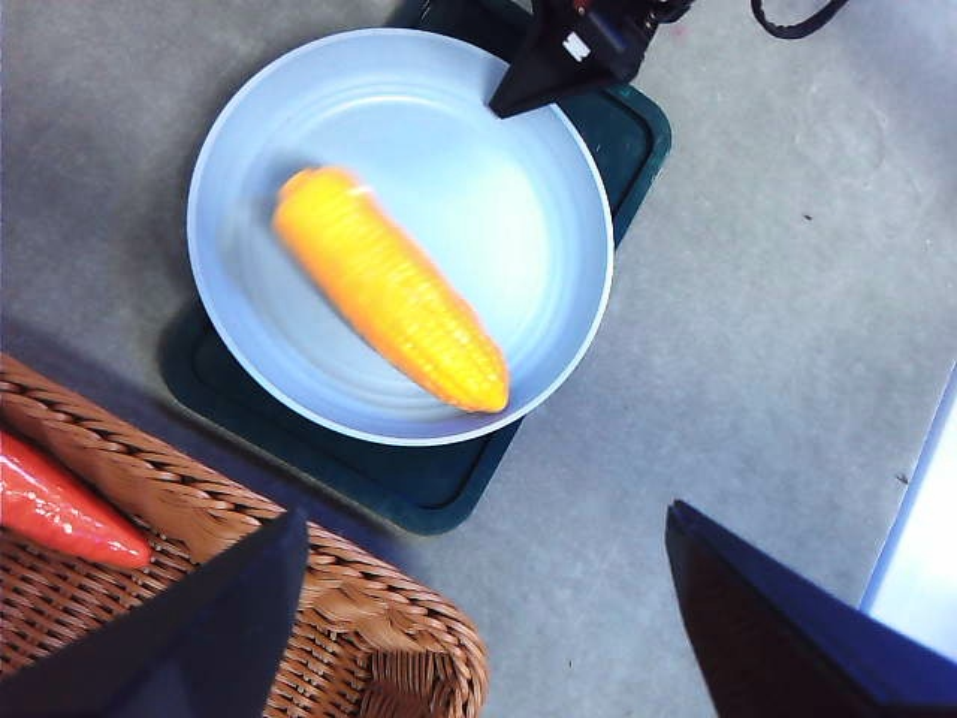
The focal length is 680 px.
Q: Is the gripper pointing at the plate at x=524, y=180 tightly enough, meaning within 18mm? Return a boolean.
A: false
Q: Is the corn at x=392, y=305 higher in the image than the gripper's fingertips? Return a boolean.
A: true
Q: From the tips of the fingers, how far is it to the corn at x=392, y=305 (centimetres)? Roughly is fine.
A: 20cm
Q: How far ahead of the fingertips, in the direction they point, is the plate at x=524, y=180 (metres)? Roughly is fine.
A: 0.27m
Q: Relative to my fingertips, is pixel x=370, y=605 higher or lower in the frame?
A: lower
